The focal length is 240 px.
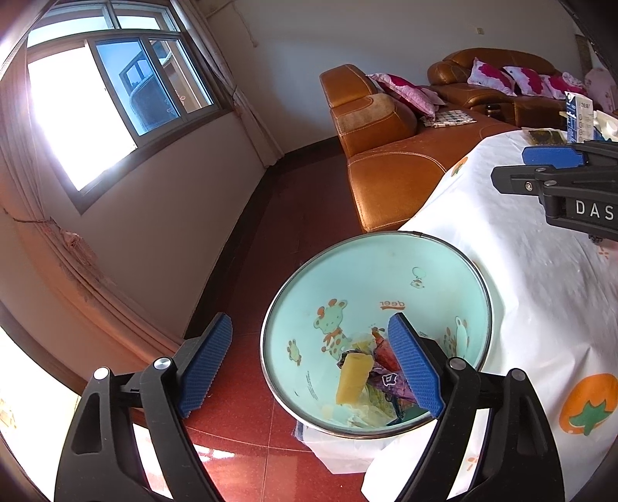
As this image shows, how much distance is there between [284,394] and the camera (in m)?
0.178

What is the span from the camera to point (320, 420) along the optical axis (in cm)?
15.0

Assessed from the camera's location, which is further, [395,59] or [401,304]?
[395,59]

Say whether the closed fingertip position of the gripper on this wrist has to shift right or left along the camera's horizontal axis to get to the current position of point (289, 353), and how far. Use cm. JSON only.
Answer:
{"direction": "left", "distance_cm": 2.3}

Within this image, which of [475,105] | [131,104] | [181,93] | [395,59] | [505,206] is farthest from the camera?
[395,59]

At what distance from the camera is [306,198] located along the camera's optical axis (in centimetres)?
185.8

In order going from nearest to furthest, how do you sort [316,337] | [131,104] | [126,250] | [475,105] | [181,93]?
[316,337] → [126,250] → [131,104] → [475,105] → [181,93]

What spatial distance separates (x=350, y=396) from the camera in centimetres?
26.5

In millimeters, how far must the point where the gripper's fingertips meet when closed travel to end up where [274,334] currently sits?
124

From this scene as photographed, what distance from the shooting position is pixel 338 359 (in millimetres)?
358

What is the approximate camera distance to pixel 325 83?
1231 millimetres

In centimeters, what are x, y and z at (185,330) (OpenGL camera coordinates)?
(-61.9, -38.3, -103.5)

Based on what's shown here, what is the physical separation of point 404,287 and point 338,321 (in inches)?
4.25

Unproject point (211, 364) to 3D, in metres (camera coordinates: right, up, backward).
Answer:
(-0.040, -0.046, -0.085)

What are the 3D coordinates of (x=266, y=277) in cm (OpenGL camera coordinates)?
(-24.2, -13.3, -132.0)

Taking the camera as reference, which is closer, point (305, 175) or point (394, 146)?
point (394, 146)

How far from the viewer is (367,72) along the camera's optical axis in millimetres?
1900

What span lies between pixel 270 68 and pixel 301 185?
1369mm

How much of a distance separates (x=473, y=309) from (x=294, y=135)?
2.630 meters

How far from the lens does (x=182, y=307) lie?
41.67 inches

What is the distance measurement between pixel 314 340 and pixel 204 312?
3.470ft

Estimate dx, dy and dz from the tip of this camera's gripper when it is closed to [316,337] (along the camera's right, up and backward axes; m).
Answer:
(0.010, -0.080, -0.182)

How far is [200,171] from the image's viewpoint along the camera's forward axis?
140.7 cm

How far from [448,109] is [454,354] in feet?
5.527

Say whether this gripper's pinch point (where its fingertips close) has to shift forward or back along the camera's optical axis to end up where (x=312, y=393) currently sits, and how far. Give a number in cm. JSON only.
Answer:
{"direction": "forward", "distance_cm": 11.2}

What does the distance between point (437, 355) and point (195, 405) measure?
9.2cm

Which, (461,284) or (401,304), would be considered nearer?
(461,284)
